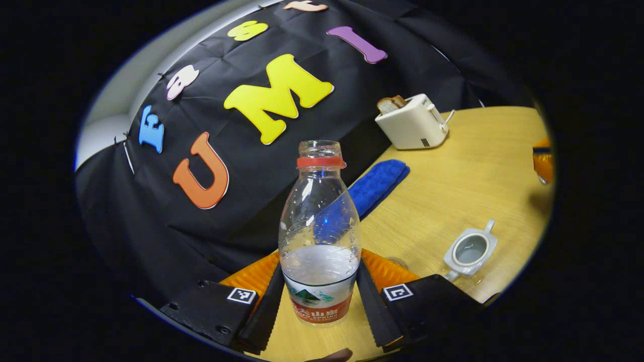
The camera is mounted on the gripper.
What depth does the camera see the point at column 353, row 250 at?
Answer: Close to 103mm.
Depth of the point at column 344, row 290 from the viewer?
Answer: Maybe 100mm.
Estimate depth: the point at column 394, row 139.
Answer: Its depth is about 508mm.
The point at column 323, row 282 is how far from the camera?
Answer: About 94mm.
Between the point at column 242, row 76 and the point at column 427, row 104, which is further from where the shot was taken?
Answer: The farther one is the point at column 242, row 76.
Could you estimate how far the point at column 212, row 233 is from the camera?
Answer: 597mm.
